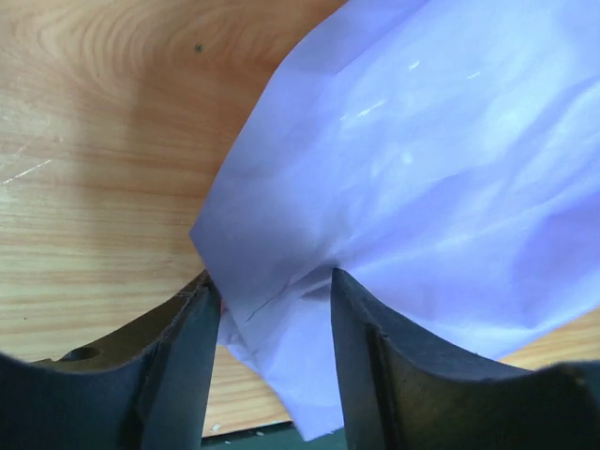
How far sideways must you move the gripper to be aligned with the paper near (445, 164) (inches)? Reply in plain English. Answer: From here, 2.4 inches to the right.
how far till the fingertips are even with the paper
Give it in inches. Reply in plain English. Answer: Approximately 1.1 inches.
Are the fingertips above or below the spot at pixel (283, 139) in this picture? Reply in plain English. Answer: In the picture, the fingertips are below the spot at pixel (283, 139).
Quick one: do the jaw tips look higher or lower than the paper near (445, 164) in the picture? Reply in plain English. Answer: In the picture, the jaw tips appear lower than the paper near (445, 164).
